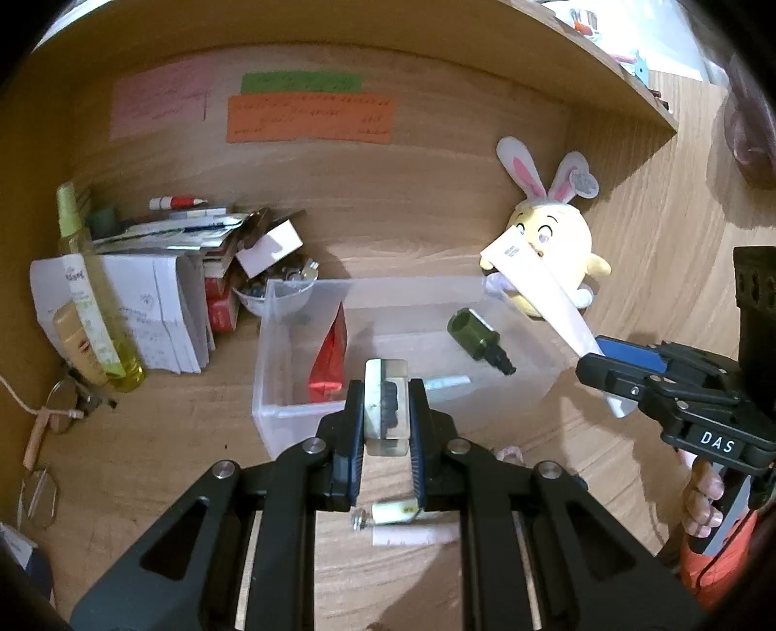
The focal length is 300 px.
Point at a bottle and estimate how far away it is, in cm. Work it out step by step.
Pixel: (478, 338)
Opposite edges: (471, 356), (496, 331)
Size in the image = sqrt((496 - 471)^2 + (356 - 331)^2) = 35 px
True size ≈ 3.9 cm
Distance = focal length * true size / size in the image = 300 * 3.9 / 35 = 33.4 cm
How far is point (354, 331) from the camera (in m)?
0.345
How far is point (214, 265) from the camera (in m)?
0.264
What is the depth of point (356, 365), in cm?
30.8
